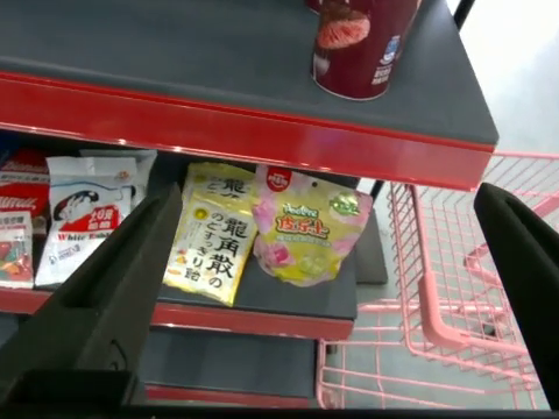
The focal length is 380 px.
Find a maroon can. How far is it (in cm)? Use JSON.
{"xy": [363, 25], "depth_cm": 24.7}
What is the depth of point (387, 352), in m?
1.133
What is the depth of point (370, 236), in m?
1.333
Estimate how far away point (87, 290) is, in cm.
8.3
